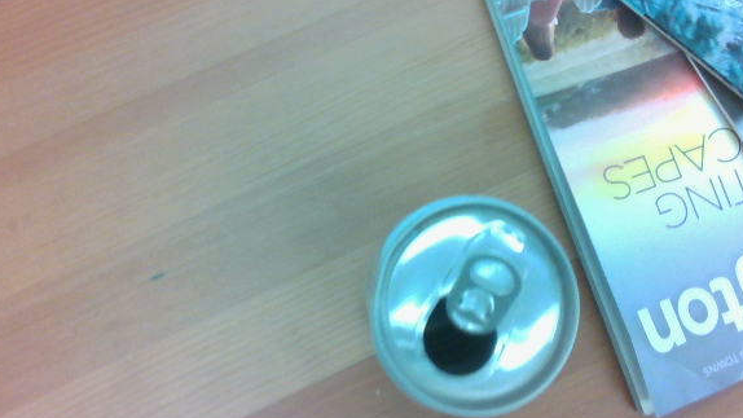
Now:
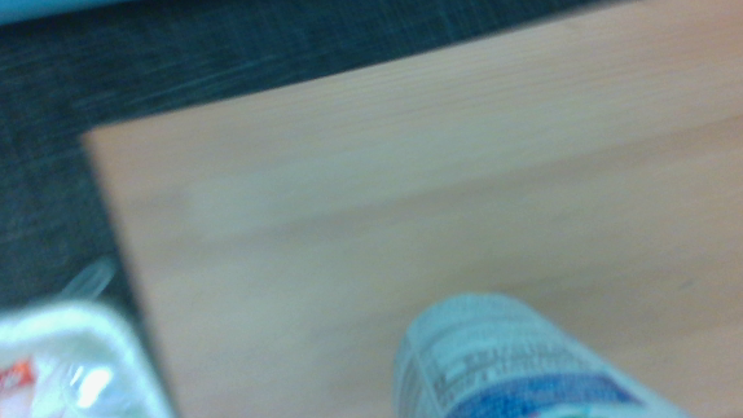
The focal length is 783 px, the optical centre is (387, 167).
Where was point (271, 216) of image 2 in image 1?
out of view
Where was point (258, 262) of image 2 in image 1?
out of view
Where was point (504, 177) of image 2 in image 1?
out of view
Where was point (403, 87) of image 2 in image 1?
out of view
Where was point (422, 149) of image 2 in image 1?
out of view
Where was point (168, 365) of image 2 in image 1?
out of view
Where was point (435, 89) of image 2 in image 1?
out of view
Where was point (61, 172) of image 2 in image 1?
out of view
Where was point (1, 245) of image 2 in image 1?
out of view
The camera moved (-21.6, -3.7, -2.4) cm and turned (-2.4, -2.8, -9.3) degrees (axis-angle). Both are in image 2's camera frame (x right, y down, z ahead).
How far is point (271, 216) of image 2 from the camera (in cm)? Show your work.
Same point in image 1: out of view, so can't triangulate
Depth ≈ 36.7 cm
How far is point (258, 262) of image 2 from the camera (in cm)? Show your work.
Same point in image 1: out of view, so can't triangulate
Depth ≈ 36.5 cm
